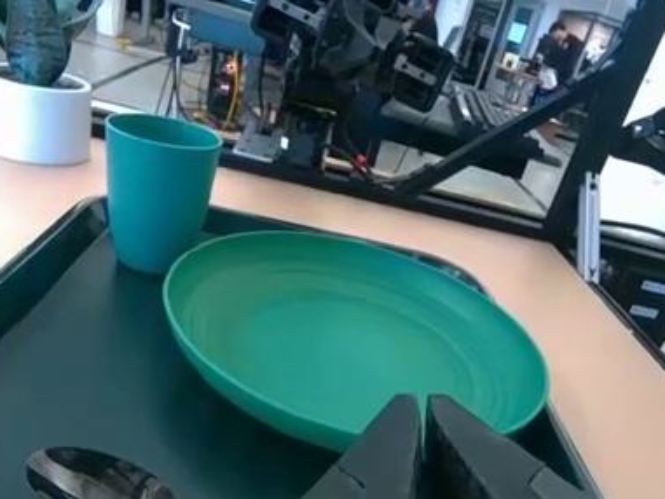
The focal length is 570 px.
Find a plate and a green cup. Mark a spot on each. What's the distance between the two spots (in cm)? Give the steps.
Plate: pixel (325, 325), depth ≈ 40.2 cm
Green cup: pixel (163, 149), depth ≈ 36.9 cm
Difference in the image plane ≈ 15.6 cm
Depth difference = 40.2 - 36.9 = 3.3 cm
Distance = √(difference in the image plane² + depth difference²) = √(15.6² + 3.3²) = 15.9 cm
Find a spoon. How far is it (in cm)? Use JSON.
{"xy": [105, 496], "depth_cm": 22.0}
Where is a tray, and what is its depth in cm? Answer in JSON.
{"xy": [81, 381], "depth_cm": 30.1}
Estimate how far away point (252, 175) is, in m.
0.695
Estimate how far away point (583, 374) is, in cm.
47.1
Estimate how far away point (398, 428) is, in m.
0.087
